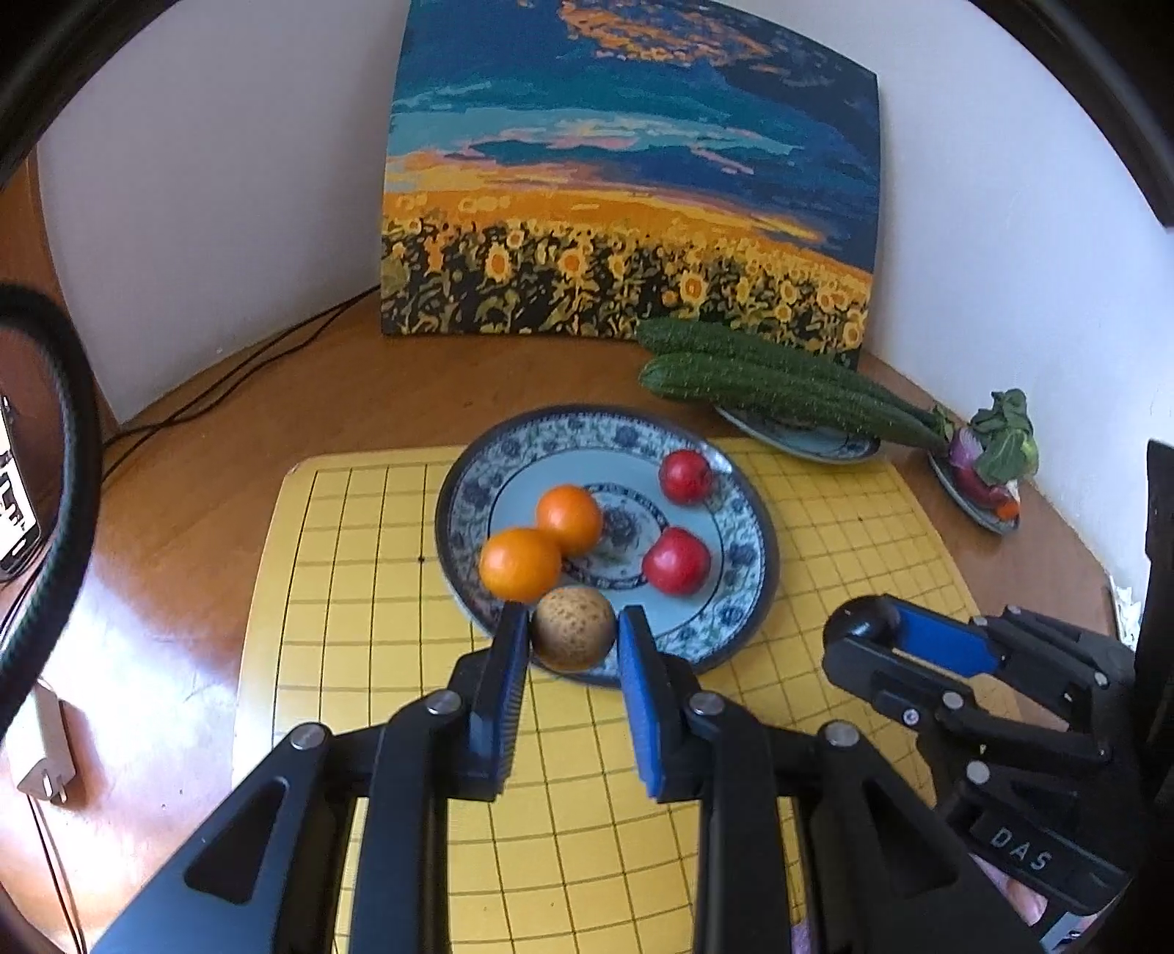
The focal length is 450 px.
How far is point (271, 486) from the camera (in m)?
0.235
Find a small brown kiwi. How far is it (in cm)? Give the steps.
Position in the image: (572, 624)
Opposite edges: (574, 586), (574, 671)
Size in the image = 671 − 586 = 85 px
Real size ≈ 2.3 cm
Distance from the camera = focal length × real size ÷ size in the image = 450 × 2.3 ÷ 85 = 12.2 cm
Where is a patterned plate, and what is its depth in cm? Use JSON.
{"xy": [768, 432], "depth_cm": 30.1}
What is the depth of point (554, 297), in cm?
35.4
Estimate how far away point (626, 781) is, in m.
0.154
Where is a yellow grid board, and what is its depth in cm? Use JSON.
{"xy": [572, 862], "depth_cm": 12.9}
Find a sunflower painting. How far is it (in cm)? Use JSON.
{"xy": [593, 166], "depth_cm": 29.9}
